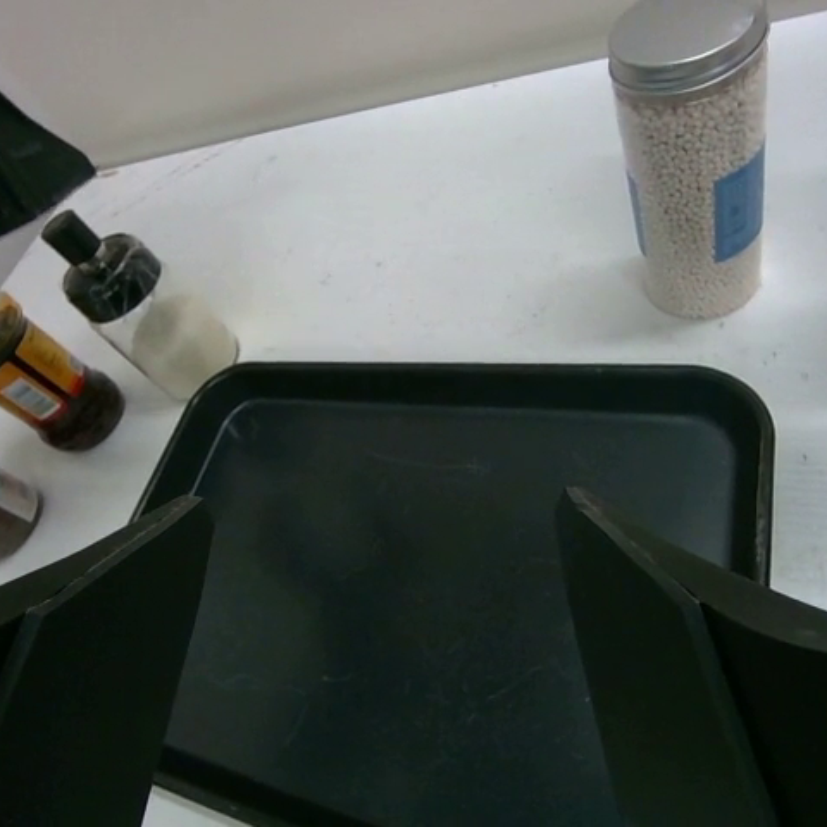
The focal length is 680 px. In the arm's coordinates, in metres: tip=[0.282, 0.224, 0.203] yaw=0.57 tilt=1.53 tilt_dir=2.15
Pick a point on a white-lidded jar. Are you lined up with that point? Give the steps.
White-lidded jar: pixel (686, 59)
Going straight down, the gripper lands at: (564, 709)
Error right in the image ≈ 0.108 m
Error up in the image ≈ 0.179 m
Image right, in the arm's axes = (cos(yaw), sin(yaw)) = (cos(0.57), sin(0.57)) = (0.842, 0.540)
Image up, in the arm's axes = (-sin(yaw), cos(yaw)) = (-0.540, 0.842)
Move = error right · image right + error up · image up = 0.108 · (0.842, 0.540) + 0.179 · (-0.540, 0.842) = (-0.006, 0.209) m
New position = tip + move = (0.282, 0.224) + (-0.006, 0.209) = (0.276, 0.433) m
Distance to move = √((-0.006)² + 0.209²) = 0.209 m
Lined up (within 0.02 m)? 0.209 ≥ 0.02, so no
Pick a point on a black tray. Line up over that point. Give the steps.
Black tray: pixel (385, 671)
Going straight down, the gripper lands at: (564, 709)
Error right in the image ≈ -0.082 m
Error up in the image ≈ 0.026 m
Image right, in the arm's axes = (cos(yaw), sin(yaw)) = (cos(0.57), sin(0.57)) = (0.842, 0.540)
Image up, in the arm's axes = (-sin(yaw), cos(yaw)) = (-0.540, 0.842)
Move = error right · image right + error up · image up = -0.082 · (0.842, 0.540) + 0.026 · (-0.540, 0.842) = (-0.083, -0.022) m
New position = tip + move = (0.282, 0.224) + (-0.083, -0.022) = (0.199, 0.202) m
Distance to move = √((-0.083)² + (-0.022)²) = 0.086 m
Lined up before the move (within 0.02 m)? 0.086 ≥ 0.02, so no
